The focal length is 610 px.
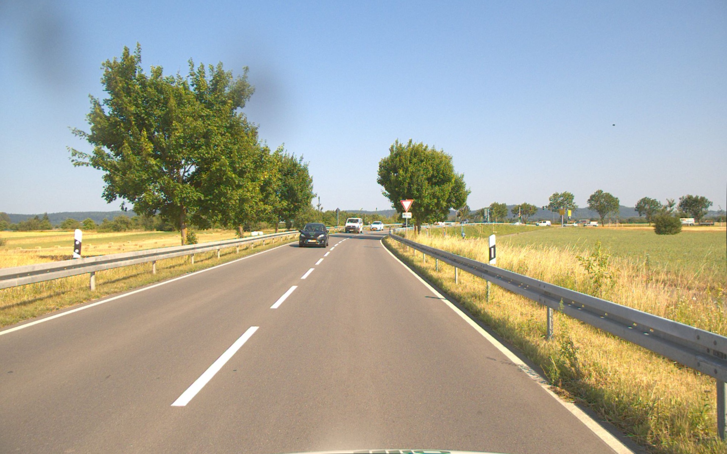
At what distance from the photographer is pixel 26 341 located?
25.3 feet

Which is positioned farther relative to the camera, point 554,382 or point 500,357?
point 500,357

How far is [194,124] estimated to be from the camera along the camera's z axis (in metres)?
28.2

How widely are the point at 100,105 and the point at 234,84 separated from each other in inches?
278

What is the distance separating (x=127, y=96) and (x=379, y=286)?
64.3 ft

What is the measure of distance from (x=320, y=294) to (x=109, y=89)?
21862 mm

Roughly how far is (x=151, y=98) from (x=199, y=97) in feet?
13.5

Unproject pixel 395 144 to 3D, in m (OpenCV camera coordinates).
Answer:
(2.48, -7.27, 59.22)

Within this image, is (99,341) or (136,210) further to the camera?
(136,210)

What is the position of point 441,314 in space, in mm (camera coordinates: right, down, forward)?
(1228, 1485, 10438)

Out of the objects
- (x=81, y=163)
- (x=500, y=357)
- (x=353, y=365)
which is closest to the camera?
(x=353, y=365)

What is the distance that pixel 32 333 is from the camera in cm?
832

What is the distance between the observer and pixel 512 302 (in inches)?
497

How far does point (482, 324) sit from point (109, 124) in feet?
82.2

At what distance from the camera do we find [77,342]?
25.5 feet

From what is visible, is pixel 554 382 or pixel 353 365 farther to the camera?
pixel 353 365

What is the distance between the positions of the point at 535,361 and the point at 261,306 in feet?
18.7

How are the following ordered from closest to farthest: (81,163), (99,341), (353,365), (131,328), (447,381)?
(447,381), (353,365), (99,341), (131,328), (81,163)

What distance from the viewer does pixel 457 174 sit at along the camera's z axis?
59.2 meters

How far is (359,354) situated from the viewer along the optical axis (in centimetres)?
726

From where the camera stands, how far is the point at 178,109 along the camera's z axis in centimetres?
3061

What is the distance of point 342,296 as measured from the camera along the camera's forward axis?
12809mm

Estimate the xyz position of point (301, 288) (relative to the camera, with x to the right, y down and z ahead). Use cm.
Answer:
(-159, 145, 1438)
